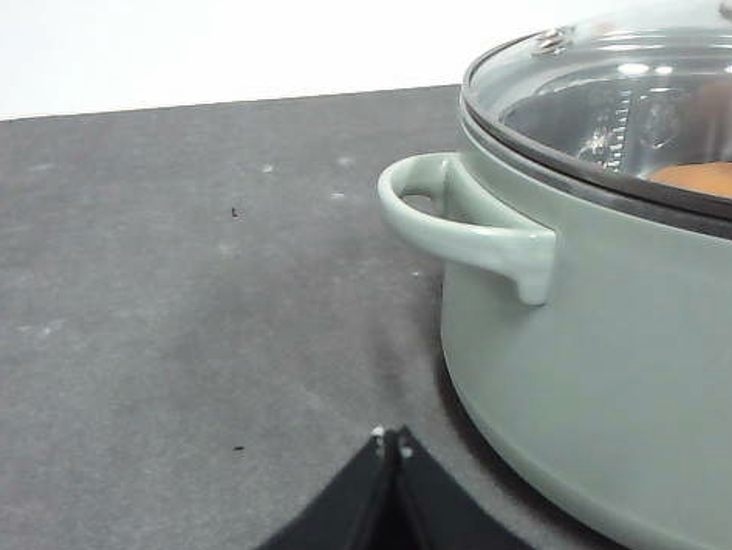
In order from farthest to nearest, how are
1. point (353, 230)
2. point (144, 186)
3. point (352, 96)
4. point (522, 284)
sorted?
point (352, 96) > point (144, 186) > point (353, 230) > point (522, 284)

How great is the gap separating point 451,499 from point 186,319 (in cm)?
31.3

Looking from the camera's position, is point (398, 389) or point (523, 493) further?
point (398, 389)

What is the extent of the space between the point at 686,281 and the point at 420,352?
0.621ft

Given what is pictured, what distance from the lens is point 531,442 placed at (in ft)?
0.771

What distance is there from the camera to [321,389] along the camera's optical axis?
33.2 centimetres

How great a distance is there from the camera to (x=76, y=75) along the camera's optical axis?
0.731m

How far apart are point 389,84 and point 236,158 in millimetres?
251

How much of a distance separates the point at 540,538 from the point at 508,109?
0.526 ft

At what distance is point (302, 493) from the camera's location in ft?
0.906

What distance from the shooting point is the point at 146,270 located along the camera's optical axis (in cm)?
44.2

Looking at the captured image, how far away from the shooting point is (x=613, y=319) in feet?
0.635

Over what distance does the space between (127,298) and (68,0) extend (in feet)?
1.383

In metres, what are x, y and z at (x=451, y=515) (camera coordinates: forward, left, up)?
(0.093, -0.012, -0.033)

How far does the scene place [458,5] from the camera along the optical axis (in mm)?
759

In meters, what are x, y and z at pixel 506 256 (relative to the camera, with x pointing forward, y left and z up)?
(0.201, -0.041, 0.005)

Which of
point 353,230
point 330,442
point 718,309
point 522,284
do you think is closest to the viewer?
point 718,309

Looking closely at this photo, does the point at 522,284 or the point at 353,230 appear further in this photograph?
the point at 353,230

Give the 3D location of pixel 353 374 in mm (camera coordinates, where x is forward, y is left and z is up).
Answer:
(341, 6, -48)

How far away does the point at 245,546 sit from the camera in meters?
0.255

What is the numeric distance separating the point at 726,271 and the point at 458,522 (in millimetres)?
113

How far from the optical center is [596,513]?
0.732 feet

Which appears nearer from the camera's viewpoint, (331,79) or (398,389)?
(398,389)
